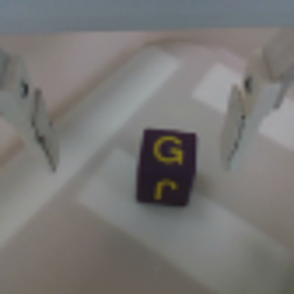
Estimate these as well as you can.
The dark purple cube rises 4cm from the table.
